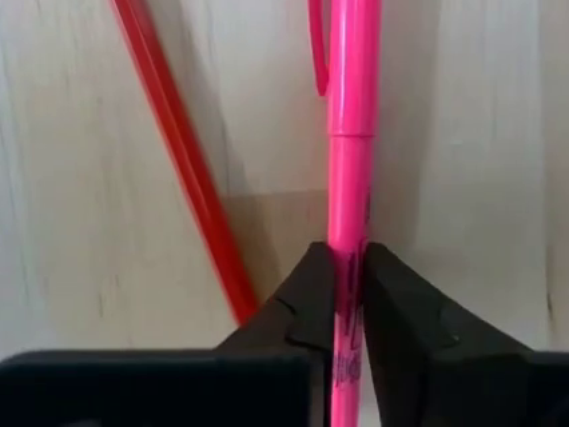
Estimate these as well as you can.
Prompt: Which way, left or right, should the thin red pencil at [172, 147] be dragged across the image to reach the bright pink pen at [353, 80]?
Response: Right

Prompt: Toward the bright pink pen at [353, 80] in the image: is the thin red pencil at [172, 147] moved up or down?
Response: Up

